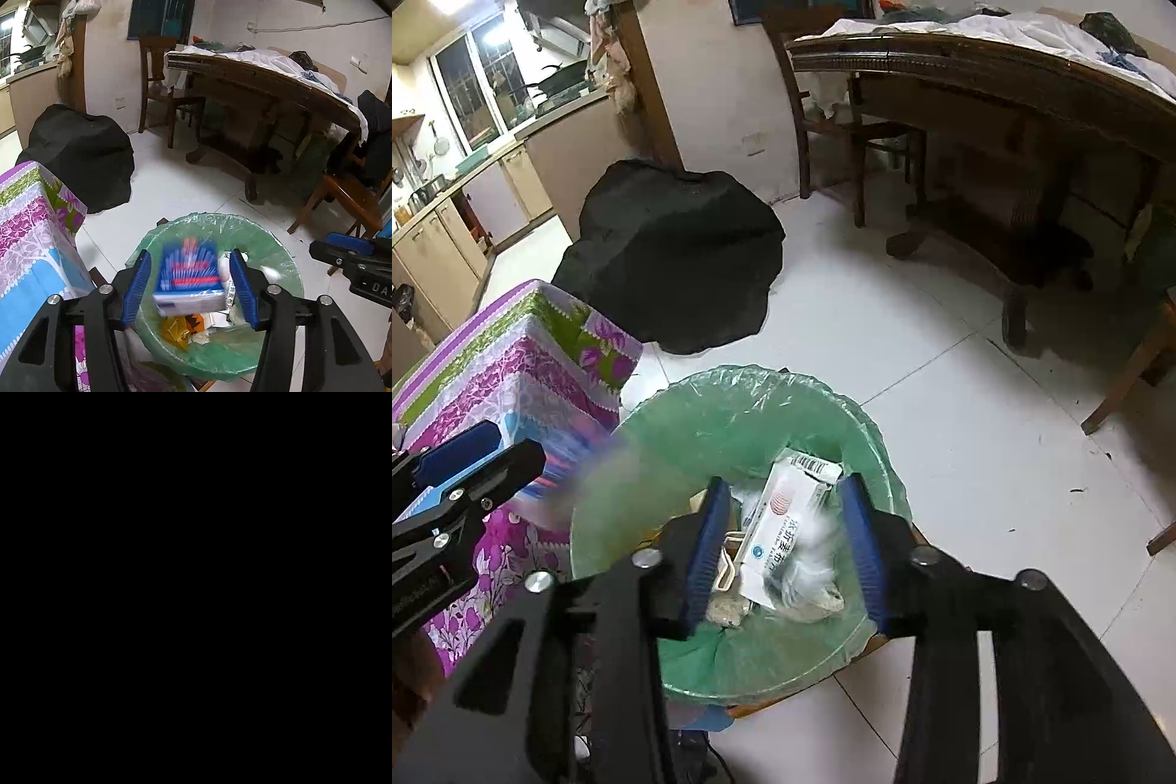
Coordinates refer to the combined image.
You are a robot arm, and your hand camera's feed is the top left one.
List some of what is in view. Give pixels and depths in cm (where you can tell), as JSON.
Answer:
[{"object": "striped floral cloth", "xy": [10, 241]}, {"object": "wooden chair", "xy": [348, 196], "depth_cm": 61.6}, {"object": "black cover", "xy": [82, 157], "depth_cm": 86.5}, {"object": "wooden dining table", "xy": [266, 91], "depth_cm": 49.6}, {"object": "green bag", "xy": [281, 250], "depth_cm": 26.7}]

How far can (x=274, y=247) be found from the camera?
0.908 feet

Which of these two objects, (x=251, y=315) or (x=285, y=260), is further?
(x=285, y=260)

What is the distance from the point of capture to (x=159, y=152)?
4.505ft

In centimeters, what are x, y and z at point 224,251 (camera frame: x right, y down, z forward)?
(5.1, 9.9, 31.7)

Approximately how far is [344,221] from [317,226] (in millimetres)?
382

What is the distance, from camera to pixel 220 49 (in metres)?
1.303

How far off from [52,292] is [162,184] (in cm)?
97.9

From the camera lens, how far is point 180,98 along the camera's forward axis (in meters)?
1.253

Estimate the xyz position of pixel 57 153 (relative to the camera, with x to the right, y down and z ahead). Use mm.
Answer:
(-708, -227, 736)

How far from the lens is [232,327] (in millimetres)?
256

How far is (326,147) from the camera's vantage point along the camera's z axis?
1.050 metres

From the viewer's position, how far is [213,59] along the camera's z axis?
0.551 m

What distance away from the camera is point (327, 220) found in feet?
3.560

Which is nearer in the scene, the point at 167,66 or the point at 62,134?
the point at 167,66

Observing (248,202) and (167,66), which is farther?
(248,202)

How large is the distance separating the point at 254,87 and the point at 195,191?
2.290ft

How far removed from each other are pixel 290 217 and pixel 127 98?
1520 millimetres
